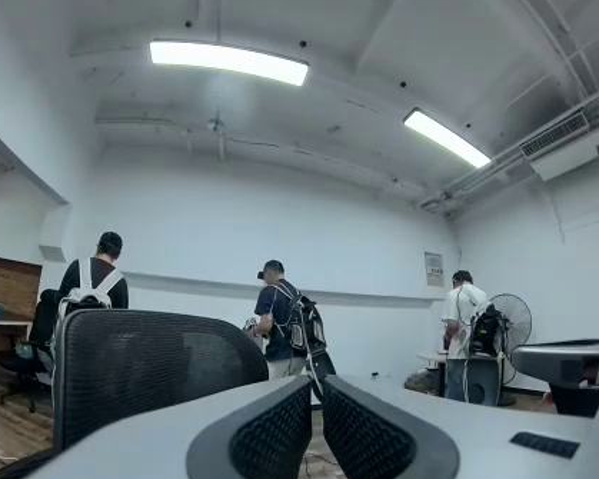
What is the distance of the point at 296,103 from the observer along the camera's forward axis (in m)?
2.306

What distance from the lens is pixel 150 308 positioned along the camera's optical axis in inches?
84.92

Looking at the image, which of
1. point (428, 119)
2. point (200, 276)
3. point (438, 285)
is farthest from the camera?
point (438, 285)

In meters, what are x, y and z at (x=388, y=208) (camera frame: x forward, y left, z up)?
(3.336, -1.428, 0.538)

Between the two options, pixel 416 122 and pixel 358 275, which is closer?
pixel 416 122

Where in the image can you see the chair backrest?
[152,362]

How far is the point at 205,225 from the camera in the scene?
2.549 meters

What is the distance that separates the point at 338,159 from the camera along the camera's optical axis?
108.24 inches

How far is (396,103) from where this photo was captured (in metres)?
2.194

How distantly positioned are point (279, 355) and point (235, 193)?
6.776 ft

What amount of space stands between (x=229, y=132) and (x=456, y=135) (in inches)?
98.56

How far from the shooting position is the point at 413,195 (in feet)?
11.113

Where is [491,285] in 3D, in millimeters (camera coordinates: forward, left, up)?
(2787, -3240, -694)

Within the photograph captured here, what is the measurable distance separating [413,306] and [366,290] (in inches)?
36.17

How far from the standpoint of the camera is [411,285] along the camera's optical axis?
9.895 ft

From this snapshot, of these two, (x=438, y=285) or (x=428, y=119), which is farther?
(x=438, y=285)

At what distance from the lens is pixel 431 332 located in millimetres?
2882

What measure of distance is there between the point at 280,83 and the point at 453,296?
266.4cm
